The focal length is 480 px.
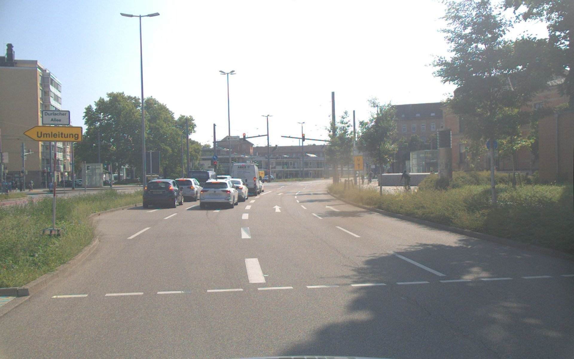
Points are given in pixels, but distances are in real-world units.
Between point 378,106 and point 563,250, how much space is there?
635 inches

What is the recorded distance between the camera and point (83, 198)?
22.2 metres

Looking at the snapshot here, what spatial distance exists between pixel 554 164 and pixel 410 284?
30529 millimetres

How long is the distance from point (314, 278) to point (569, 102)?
15571mm

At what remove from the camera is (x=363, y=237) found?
12790 mm

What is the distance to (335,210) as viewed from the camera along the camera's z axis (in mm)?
23302

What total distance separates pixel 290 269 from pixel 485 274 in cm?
317

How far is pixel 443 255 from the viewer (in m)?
9.72

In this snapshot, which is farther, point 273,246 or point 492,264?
point 273,246

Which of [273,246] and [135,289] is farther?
[273,246]

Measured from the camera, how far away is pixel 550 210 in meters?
10.4

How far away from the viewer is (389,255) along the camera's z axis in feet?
31.7

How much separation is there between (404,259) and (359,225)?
6438 mm

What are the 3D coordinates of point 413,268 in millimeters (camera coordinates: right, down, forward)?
(2089, 1502, 8312)

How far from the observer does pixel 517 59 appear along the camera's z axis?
13.1 metres

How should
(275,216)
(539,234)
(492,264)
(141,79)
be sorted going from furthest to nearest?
(141,79)
(275,216)
(539,234)
(492,264)

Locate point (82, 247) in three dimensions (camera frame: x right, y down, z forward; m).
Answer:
(-4.05, 1.30, 9.32)

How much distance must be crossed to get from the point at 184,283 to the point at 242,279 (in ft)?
2.84

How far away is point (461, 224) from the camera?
13.7 metres

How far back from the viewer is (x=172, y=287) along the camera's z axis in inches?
266

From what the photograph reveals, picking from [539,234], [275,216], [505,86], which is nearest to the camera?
[539,234]

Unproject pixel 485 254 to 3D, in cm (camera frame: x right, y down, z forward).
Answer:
(392, 151, 980)
